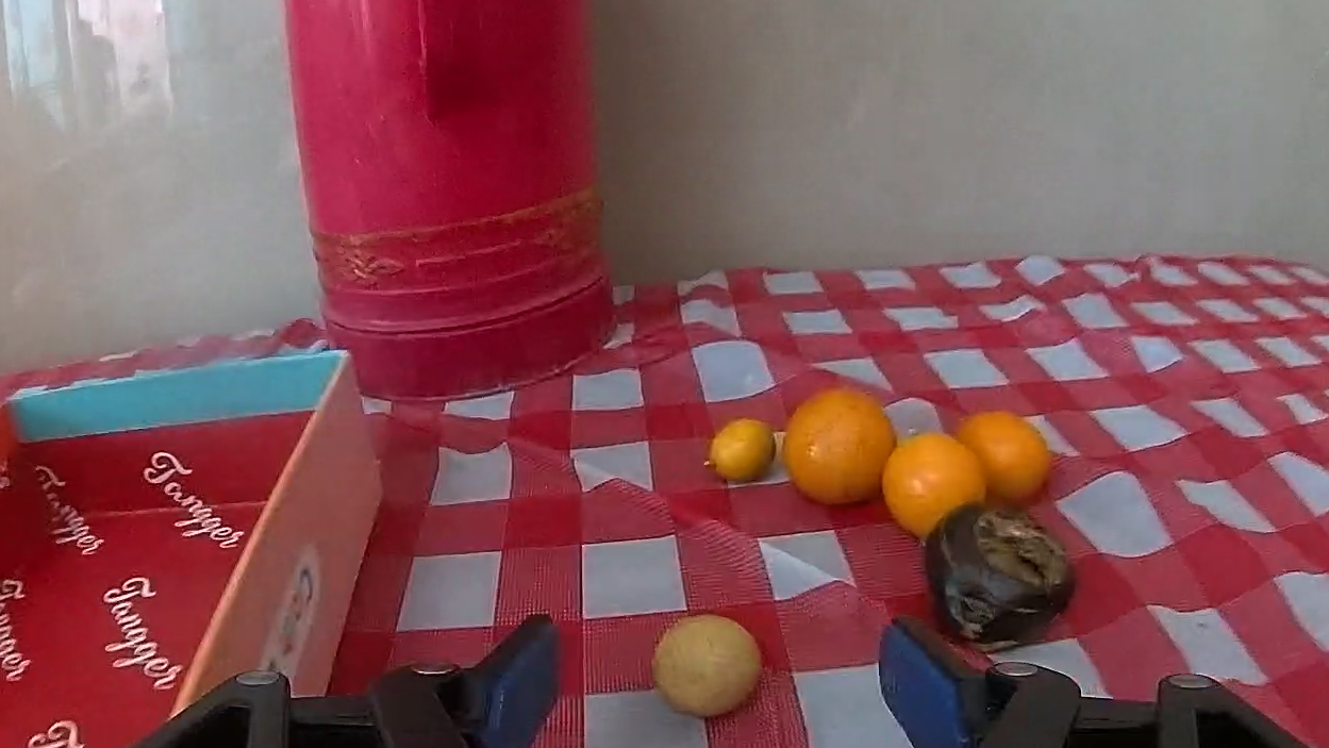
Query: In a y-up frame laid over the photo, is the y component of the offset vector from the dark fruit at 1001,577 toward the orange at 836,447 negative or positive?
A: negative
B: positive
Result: B: positive
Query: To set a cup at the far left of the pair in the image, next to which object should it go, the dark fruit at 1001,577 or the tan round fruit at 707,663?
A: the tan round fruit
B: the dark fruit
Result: A: the tan round fruit
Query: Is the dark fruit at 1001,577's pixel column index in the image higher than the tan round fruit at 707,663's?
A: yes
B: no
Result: A: yes
